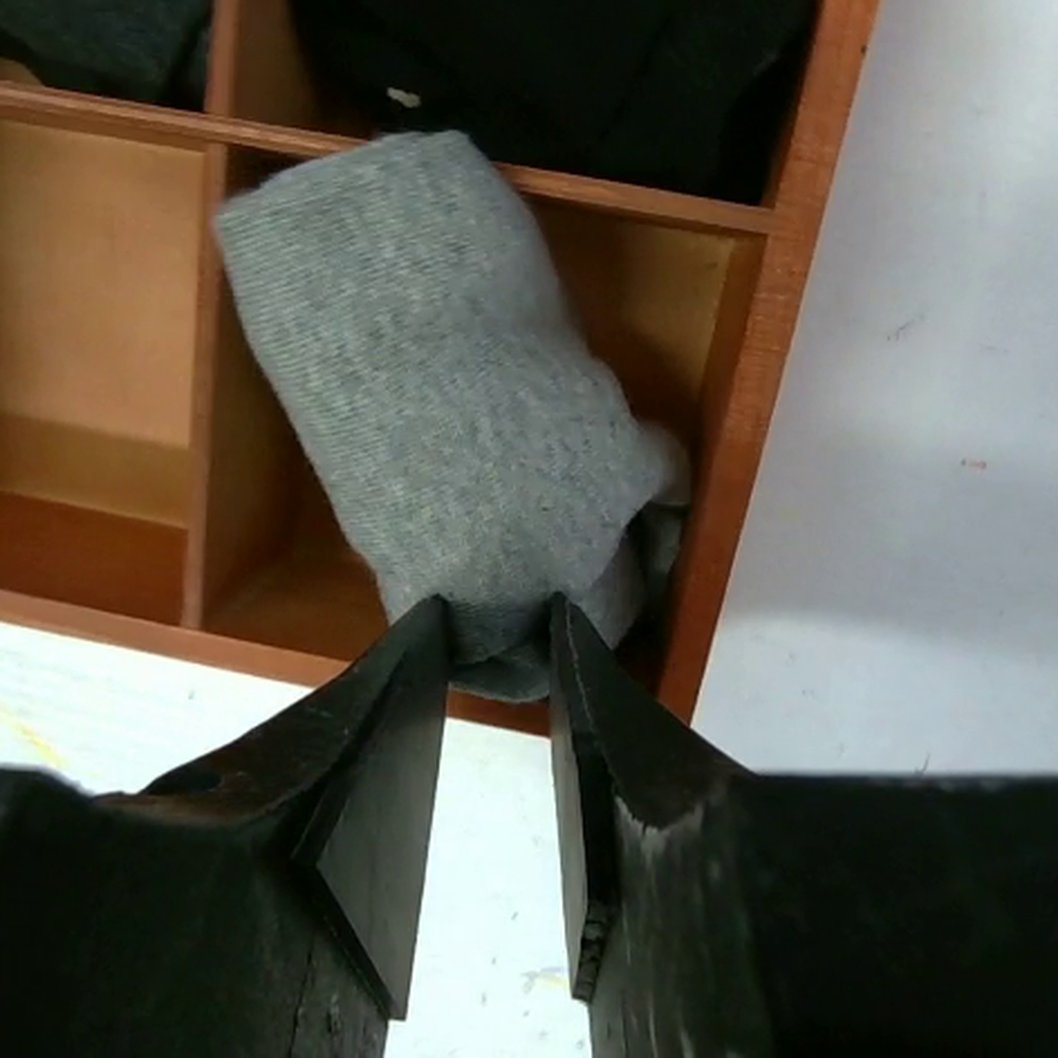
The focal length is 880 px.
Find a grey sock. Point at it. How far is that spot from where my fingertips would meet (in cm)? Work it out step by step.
Where the fingertips would meet: at (497, 625), depth ≈ 14.9 cm
Grey sock: at (483, 458), depth ≈ 12.6 cm
Forward = object depth - fingertip depth = 12.6 - 14.9 = -2.3 cm
Right of the fingertips ≈ -0.1 cm
Down from the fingertips ≈ -2.7 cm
Straight-line distance = √(forward² + right² + down²) = √((-2.3)² + (-0.1)² + (-2.7)²) = 3.5 cm
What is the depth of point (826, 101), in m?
0.119
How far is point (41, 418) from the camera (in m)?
0.194
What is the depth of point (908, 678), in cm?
18.9
